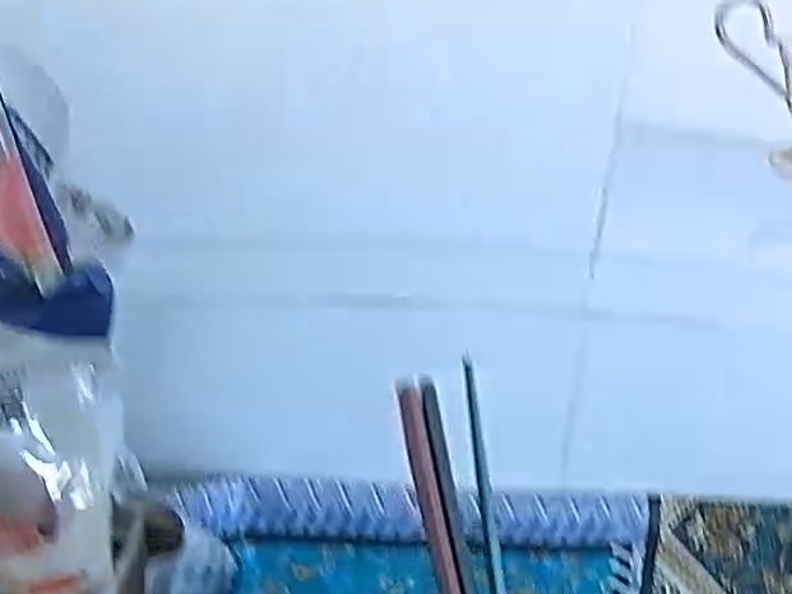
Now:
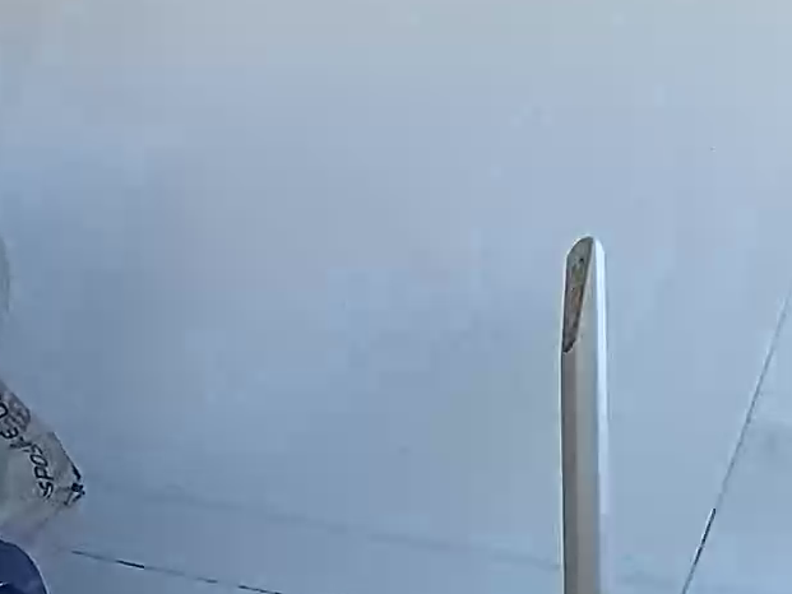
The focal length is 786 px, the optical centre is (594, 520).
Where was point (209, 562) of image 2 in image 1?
[232, 284]
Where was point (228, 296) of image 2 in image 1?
[222, 90]
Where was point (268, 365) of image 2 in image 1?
[257, 131]
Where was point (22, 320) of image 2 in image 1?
[74, 140]
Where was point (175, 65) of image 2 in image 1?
out of view
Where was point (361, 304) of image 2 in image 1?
[316, 77]
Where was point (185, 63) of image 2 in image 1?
out of view
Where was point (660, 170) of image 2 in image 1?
out of view
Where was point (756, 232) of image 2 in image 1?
out of view
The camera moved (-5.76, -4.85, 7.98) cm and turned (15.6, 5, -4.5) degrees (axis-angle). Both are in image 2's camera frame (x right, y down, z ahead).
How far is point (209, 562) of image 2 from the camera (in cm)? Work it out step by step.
Match in image 1: (232, 284)
Lens distortion: too large to triangulate
Depth ≈ 24.6 cm
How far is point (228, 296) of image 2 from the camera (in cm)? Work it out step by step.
Match in image 1: (222, 90)
Lens distortion: too large to triangulate
Depth ≈ 20.8 cm
